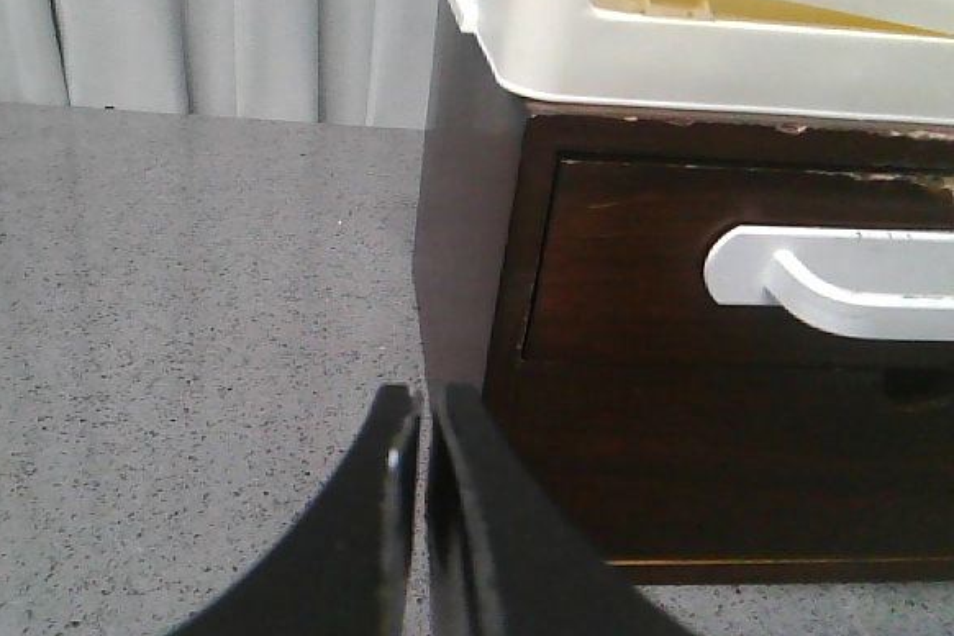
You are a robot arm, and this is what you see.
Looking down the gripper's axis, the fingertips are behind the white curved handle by 15 cm.
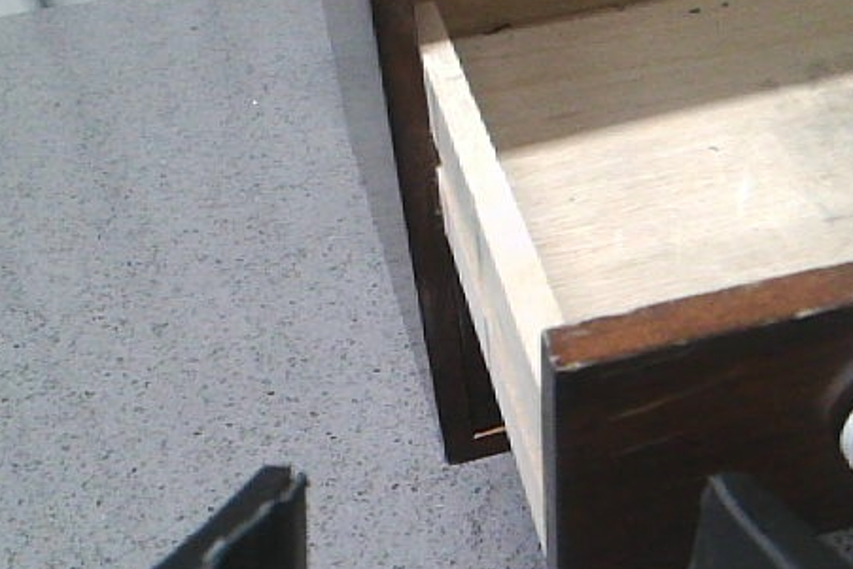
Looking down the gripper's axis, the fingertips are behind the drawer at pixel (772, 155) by 19 cm.
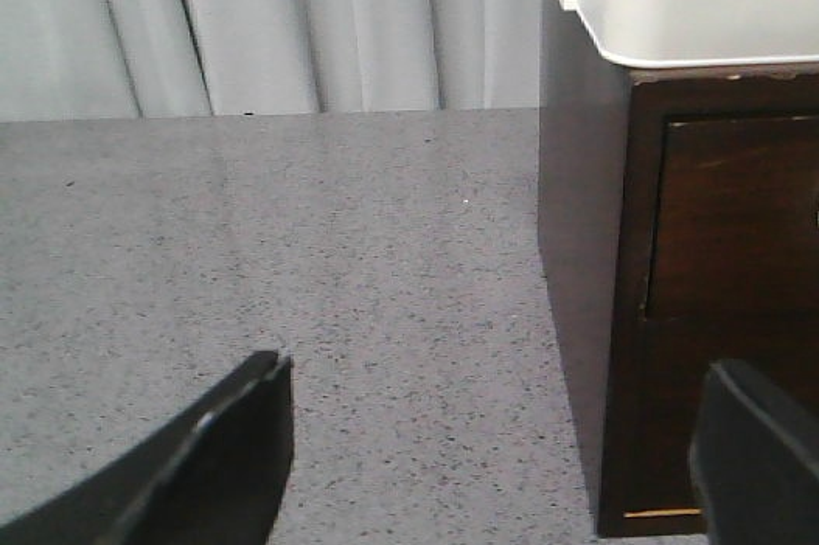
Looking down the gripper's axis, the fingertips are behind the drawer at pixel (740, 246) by 15 cm.
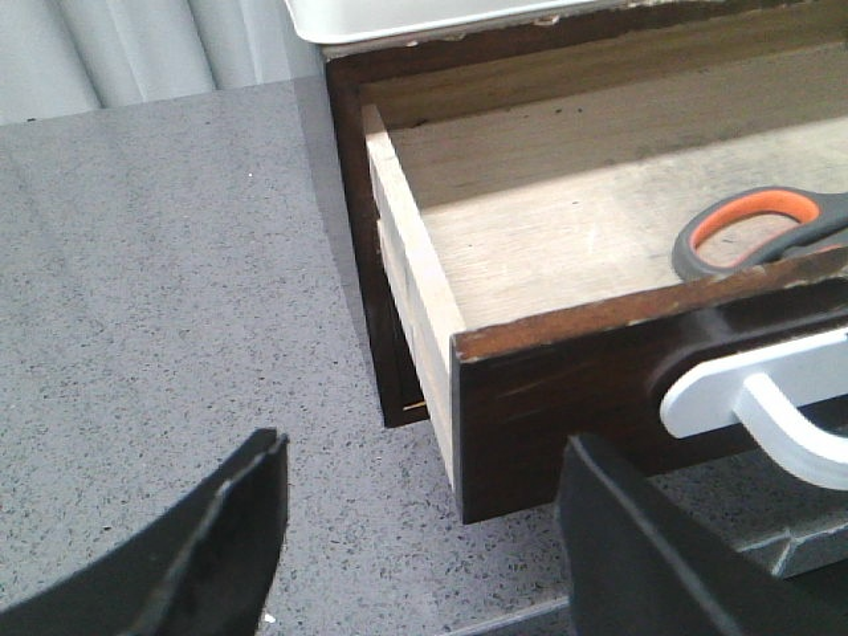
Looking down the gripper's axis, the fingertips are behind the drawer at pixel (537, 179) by 21 cm.
